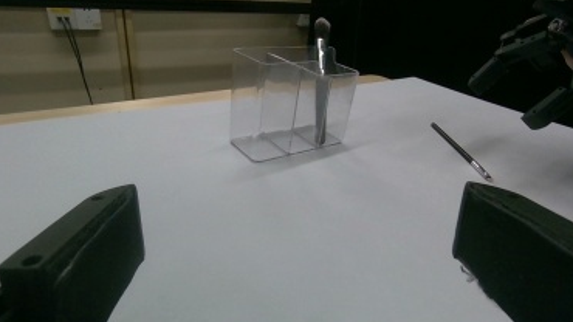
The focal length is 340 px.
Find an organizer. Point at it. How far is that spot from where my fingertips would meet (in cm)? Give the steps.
Where the fingertips would meet: at (293, 197), depth: about 11.4 cm
Organizer: at (293, 90), depth: about 31.6 cm
Ahead = object depth - fingertip depth = 31.6 - 11.4 = 20.2 cm
Right of the fingertips: about 1.7 cm
Down from the fingertips: about -8.7 cm
Distance = sqrt(ahead^2 + right^2 + down^2) = sqrt(20.2^2 + 1.7^2 + (-8.7)^2) = 22.1 cm
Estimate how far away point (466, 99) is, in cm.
61.0
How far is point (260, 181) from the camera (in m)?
0.31
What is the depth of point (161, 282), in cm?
20.6
